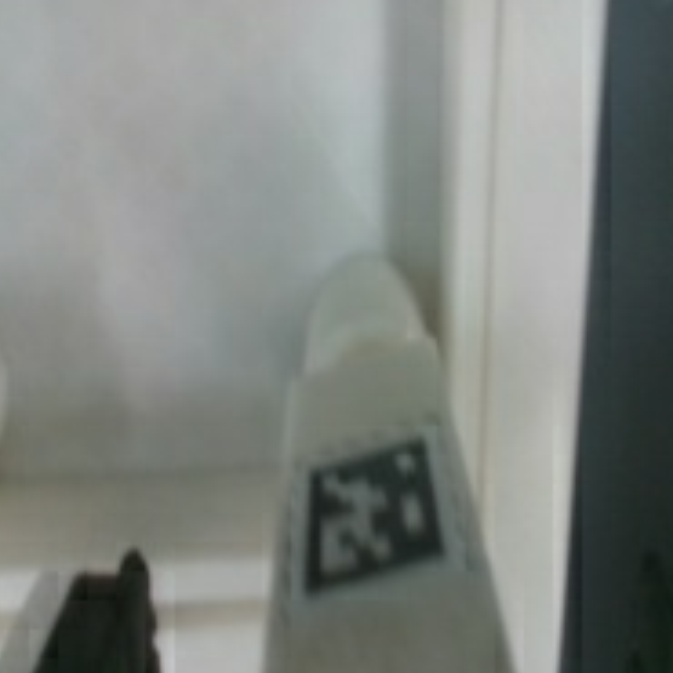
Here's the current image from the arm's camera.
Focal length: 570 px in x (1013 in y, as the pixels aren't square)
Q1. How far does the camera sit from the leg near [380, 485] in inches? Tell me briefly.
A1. Its depth is about 3.6 in.

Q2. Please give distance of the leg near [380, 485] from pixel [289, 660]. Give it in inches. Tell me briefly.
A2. Roughly 0.9 in in a straight line.

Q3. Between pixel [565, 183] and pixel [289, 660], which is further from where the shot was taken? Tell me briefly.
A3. The farther one is pixel [565, 183].

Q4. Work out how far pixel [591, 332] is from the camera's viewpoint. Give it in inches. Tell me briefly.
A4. That's 6.1 in.

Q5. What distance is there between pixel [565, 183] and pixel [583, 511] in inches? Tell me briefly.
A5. That's roughly 2.9 in.

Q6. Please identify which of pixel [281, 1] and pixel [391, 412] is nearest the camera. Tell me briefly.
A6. It's pixel [391, 412].

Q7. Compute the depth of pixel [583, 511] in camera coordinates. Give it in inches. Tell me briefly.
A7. Close to 6.6 in.

